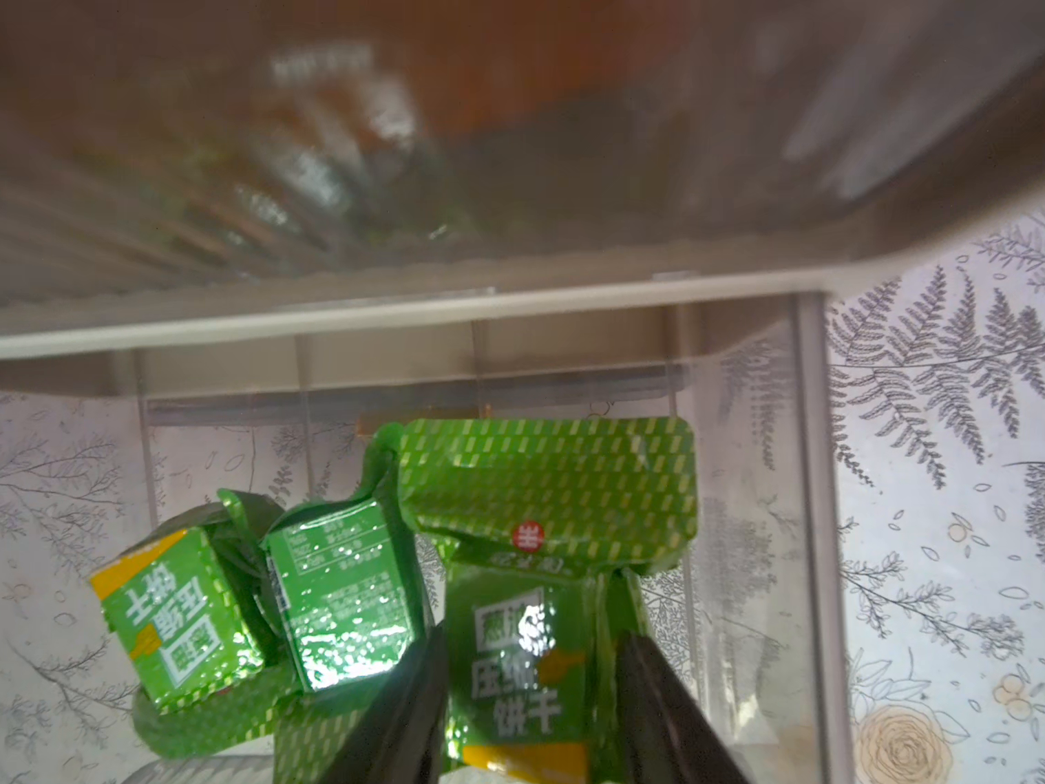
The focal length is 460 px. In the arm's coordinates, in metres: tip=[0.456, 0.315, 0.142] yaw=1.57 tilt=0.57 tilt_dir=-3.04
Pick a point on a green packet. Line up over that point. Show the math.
Green packet: pixel (520, 700)
Going straight down, the gripper lands at: (529, 669)
Gap right in the image ≈ -0.002 m
Gap up in the image ≈ -0.004 m
Image right, in the arm's axes = (cos(yaw), sin(yaw)) = (cos(1.57), sin(1.57)) = (0.001, 1.000)
Image up, in the arm's axes = (-sin(yaw), cos(yaw)) = (-1.000, 0.001)
Move = gap right × image right + gap up × image up = -0.002 × (0.001, 1.000) + (-0.004) × (-1.000, 0.001) = (0.004, -0.002) m
Goal = tip + move = (0.456, 0.315) + (0.004, -0.002) = (0.460, 0.313) m
Distance to move = √(0.004² + (-0.002)²) = 0.004 m
Lined up to begin with (within 0.02 m)? 0.004 < 0.02, so yes
